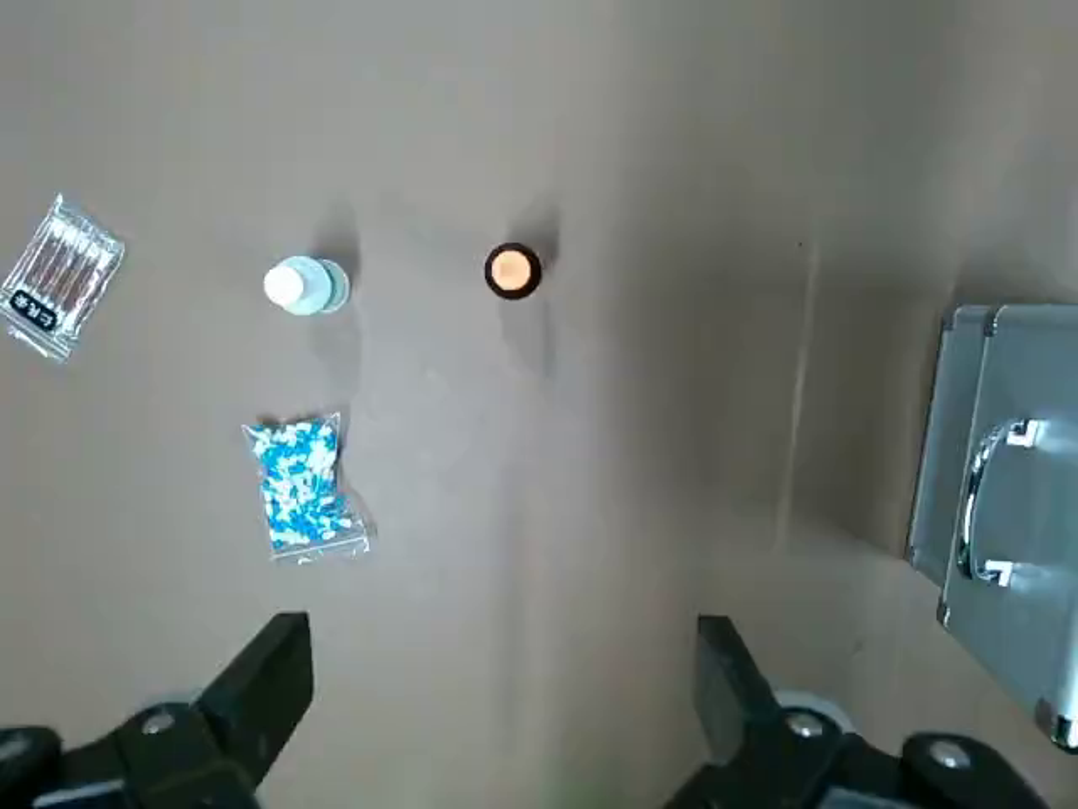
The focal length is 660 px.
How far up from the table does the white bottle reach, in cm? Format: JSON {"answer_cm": 9.9}
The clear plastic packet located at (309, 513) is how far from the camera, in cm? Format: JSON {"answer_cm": 60.5}
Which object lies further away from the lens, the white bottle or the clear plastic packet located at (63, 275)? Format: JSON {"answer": "clear plastic packet"}
